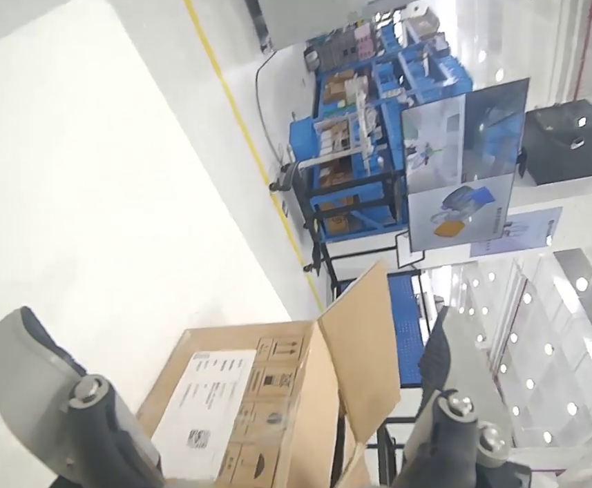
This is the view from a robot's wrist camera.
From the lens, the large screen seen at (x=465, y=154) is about 2622mm away.
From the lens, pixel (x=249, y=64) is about 2788mm away.
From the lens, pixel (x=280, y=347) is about 317mm away.
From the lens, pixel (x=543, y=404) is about 5496mm away.
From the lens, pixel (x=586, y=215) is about 3424mm away.
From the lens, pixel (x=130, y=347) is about 292mm away.
